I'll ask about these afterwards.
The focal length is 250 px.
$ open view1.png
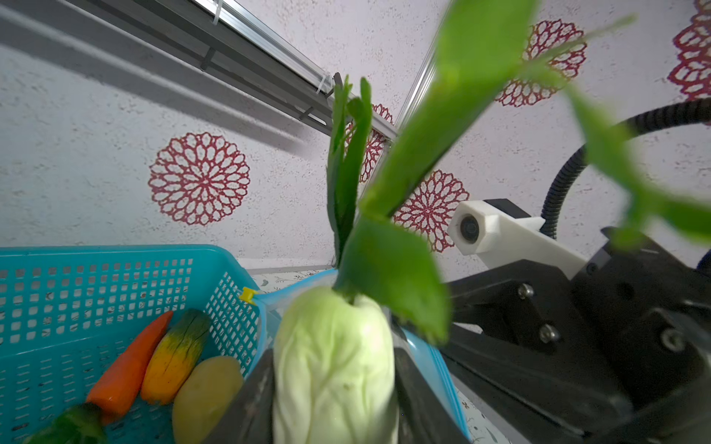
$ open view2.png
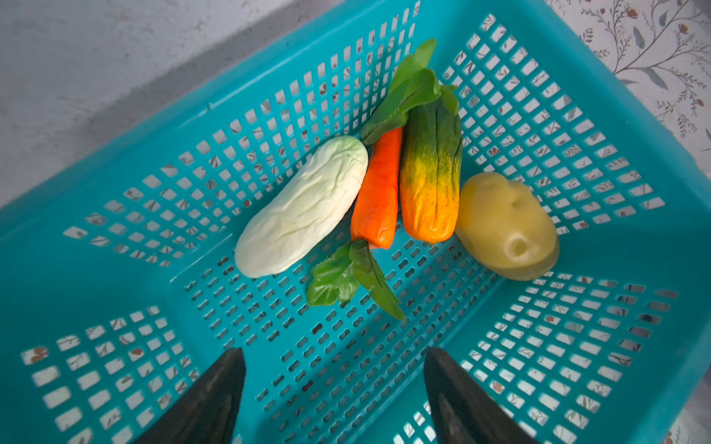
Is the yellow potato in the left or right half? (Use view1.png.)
left
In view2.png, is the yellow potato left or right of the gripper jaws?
right
